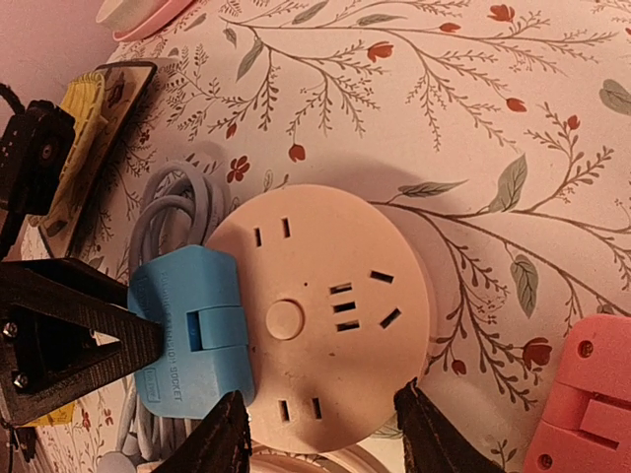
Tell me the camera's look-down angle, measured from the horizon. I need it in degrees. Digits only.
60
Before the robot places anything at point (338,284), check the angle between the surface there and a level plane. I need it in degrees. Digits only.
4
